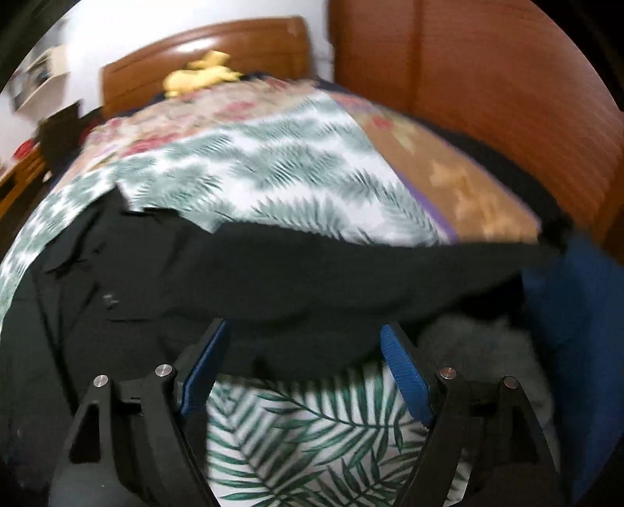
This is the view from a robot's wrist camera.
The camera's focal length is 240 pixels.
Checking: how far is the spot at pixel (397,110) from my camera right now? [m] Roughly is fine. approx. 0.70 m
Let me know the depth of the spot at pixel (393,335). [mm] approx. 97 mm
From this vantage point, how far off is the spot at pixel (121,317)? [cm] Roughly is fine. approx. 19 cm
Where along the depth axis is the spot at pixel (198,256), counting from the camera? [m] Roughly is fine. approx. 0.20 m
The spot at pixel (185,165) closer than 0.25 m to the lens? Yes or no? no
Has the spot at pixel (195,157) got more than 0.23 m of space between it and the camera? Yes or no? yes
